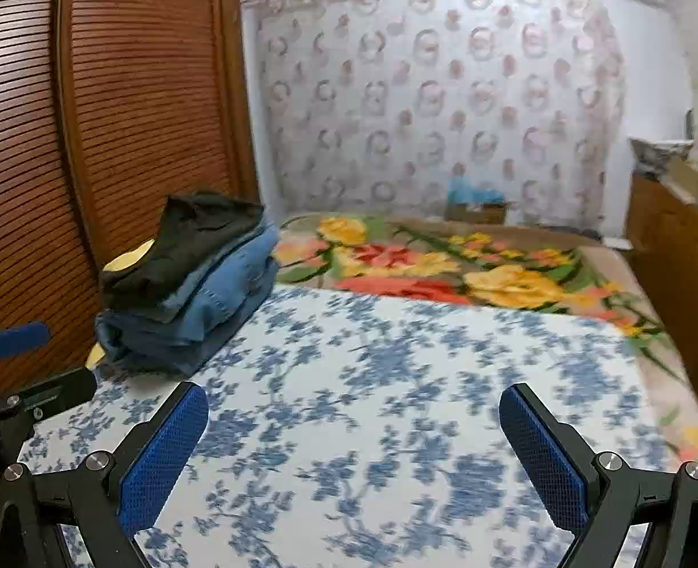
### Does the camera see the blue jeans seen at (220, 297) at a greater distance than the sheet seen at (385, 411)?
yes

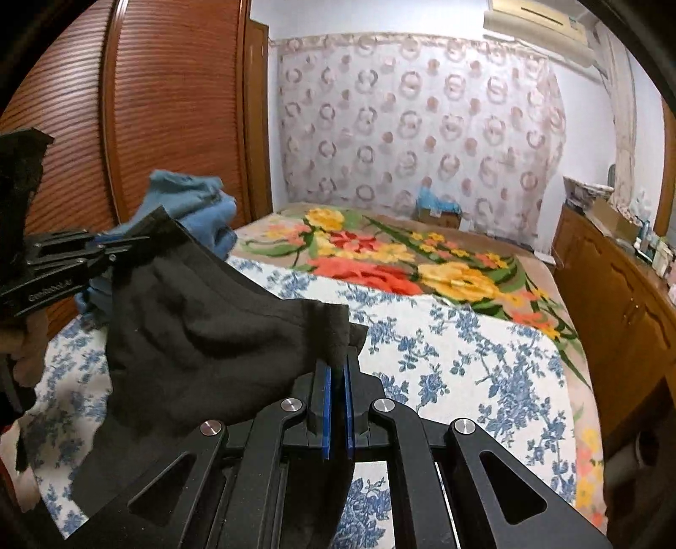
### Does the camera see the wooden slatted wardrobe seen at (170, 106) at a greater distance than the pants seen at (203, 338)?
yes

